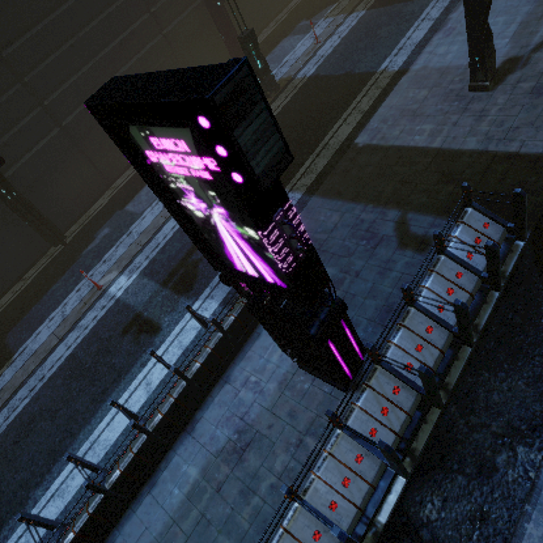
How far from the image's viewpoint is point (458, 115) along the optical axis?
1111 cm

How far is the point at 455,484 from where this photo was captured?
6.97m

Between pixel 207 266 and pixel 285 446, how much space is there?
5.38m

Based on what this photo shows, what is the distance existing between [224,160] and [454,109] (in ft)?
32.0

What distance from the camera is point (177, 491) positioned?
784 centimetres

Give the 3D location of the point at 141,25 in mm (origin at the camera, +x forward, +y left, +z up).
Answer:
(15969, 5241, 9916)

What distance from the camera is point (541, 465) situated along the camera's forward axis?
6500 millimetres

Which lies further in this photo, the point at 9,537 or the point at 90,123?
the point at 90,123

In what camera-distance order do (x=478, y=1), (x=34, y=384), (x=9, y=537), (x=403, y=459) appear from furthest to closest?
(x=34, y=384) → (x=478, y=1) → (x=9, y=537) → (x=403, y=459)

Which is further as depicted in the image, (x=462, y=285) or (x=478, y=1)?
(x=478, y=1)

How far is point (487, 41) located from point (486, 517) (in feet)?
34.1

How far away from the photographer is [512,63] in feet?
37.8

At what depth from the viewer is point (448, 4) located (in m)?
14.8

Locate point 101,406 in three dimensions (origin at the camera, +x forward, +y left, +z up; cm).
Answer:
(980, 409, -320)

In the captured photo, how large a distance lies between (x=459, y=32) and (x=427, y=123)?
14.8ft

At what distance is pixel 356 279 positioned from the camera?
9.22m

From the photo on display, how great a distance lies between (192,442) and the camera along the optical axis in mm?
8317

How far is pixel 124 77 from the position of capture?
14.5 ft

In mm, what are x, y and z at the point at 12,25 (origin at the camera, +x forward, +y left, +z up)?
(12896, 8706, 8265)

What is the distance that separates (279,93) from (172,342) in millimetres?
10706

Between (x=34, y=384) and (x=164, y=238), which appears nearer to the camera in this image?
(x=34, y=384)

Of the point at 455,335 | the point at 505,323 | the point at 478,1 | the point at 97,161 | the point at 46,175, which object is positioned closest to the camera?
the point at 455,335

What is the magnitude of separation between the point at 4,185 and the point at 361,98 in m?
11.8
